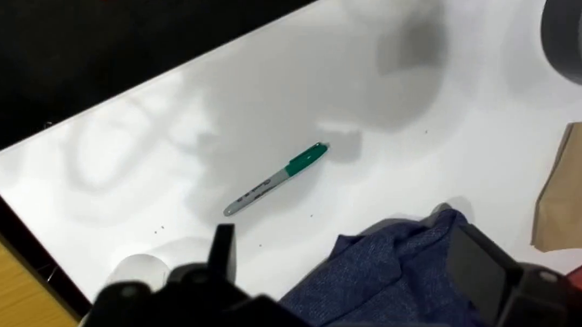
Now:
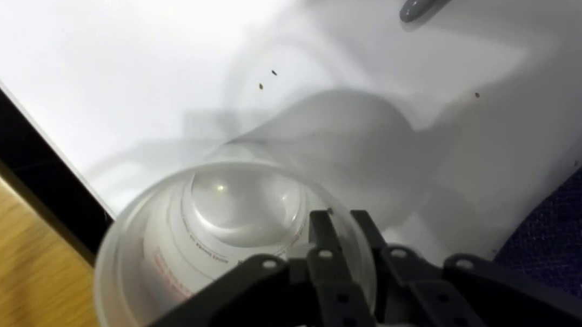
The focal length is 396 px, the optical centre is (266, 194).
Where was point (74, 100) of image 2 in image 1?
[57, 228]
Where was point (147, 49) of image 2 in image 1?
[98, 211]
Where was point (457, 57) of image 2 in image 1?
[249, 229]
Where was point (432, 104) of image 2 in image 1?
[237, 247]
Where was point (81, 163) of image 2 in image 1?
[57, 255]
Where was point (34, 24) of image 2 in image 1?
[41, 194]
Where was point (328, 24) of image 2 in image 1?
[188, 210]
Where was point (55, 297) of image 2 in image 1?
[35, 316]
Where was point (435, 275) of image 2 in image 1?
on the gripper
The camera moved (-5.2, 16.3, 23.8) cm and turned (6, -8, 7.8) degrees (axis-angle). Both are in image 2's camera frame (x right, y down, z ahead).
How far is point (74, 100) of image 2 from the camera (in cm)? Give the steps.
Same point in image 1: (57, 228)
Lens distortion: small
Without the rotation = (57, 228) rotated by (-6, 8, -7.8) degrees = (129, 290)
Parallax in y = 290 - 100 = 190 px
Pixels from centre = 290 - 194 = 96 px
Depth = (focal length * move down - pixels from centre * move ahead) / parallax = (396 * 16.3 - 96 * 23.8) / 190 = (6454.8 - 2284.8) / 190 = 4170 / 190 = 21.9 cm
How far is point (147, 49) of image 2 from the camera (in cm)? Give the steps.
Same point in image 1: (98, 211)
Lens distortion: small
Without the rotation = (98, 211) rotated by (-6, 8, -7.8) degrees = (165, 269)
Parallax in y = 269 - 49 = 220 px
Pixels from centre = 269 - 194 = 75 px
Depth = (focal length * move down - pixels from centre * move ahead) / parallax = (396 * 16.3 - 75 * 23.8) / 220 = (6454.8 - 1785) / 220 = 4669.8 / 220 = 21.2 cm
